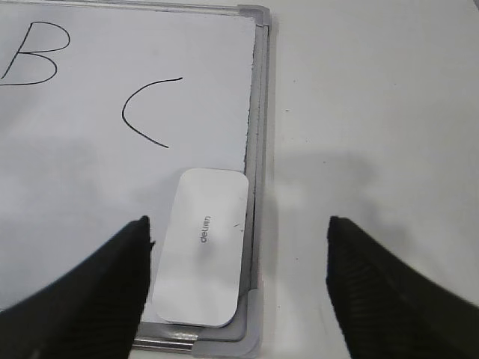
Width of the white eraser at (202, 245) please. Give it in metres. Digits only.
0.063

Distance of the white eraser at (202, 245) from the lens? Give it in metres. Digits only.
0.292

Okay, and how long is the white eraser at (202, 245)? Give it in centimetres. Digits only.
13.7

